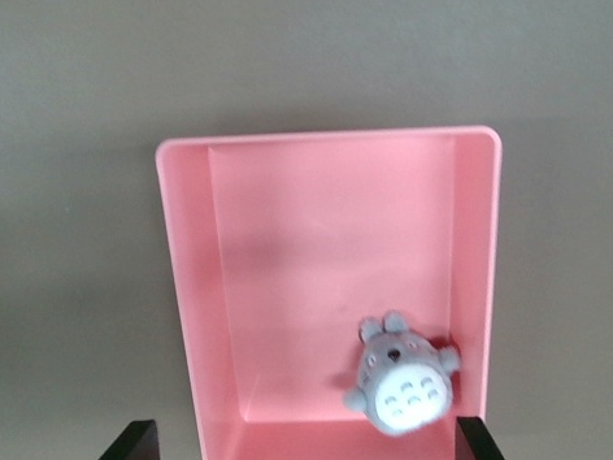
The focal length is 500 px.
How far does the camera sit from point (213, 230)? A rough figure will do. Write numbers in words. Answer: forty-six centimetres
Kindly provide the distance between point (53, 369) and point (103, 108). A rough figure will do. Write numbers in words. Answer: twenty-seven centimetres
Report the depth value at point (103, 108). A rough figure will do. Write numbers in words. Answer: forty-five centimetres
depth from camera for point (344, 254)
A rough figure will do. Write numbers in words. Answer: forty-seven centimetres
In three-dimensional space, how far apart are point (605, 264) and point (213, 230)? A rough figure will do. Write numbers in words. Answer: thirty-seven centimetres
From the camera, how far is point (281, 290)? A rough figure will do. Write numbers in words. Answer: forty-nine centimetres
